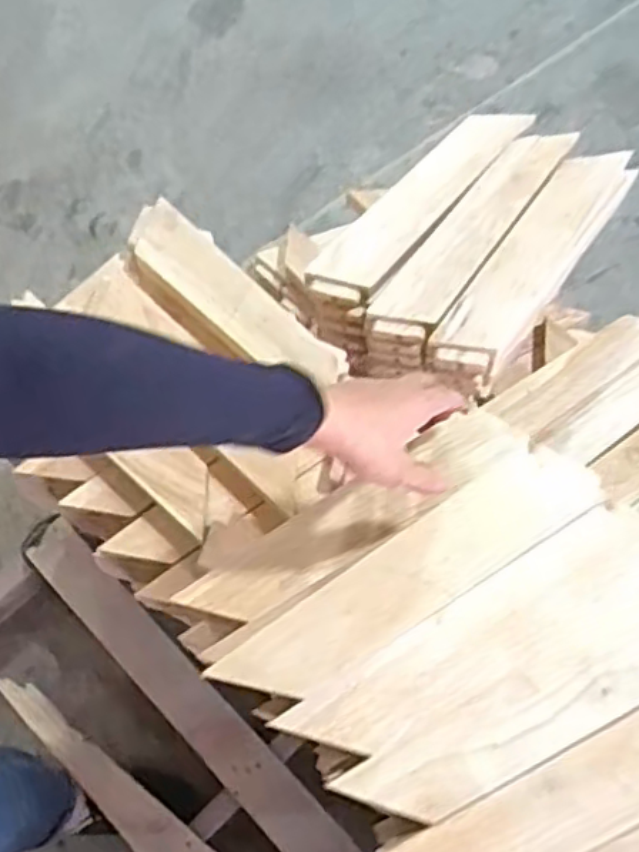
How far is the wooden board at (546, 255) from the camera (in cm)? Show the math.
Edge pixels: (615, 153), (454, 371)
True span ~ 27.6 cm
Span in the image = sqrt((615 - 454)**2 + (371 - 153)**2) = 271 px
Focal length ~ 830 px
Depth = focal length * true span / span in the image = 830 * 27.6 / 271 = 84.5 cm
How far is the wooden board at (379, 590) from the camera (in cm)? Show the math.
Edge pixels: (244, 686), (576, 465)
True span ~ 27.6 cm
Span in the image = sqrt((576 - 244)**2 + (686 - 465)**2) = 399 px
Depth = focal length * true span / span in the image = 830 * 27.6 / 399 = 57.4 cm
